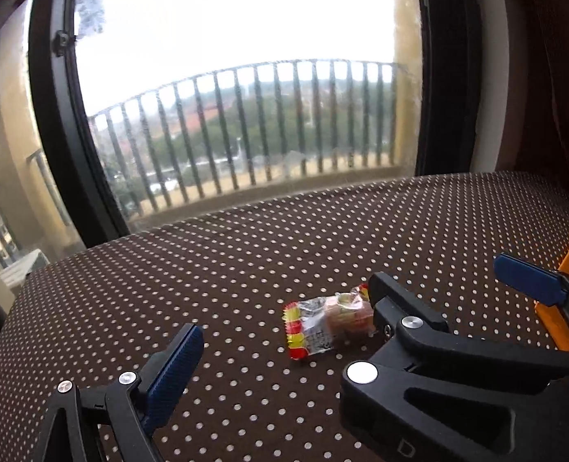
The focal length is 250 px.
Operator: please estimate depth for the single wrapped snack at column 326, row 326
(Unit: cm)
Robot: 16.7 centimetres
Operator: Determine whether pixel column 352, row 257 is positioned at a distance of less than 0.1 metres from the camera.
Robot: No
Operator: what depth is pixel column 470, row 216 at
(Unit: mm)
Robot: 285 millimetres
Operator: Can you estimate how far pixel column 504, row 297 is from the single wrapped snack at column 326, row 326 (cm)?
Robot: 18.4 centimetres
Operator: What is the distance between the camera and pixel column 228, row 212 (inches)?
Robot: 13.8 inches
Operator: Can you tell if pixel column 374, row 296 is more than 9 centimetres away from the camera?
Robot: Yes
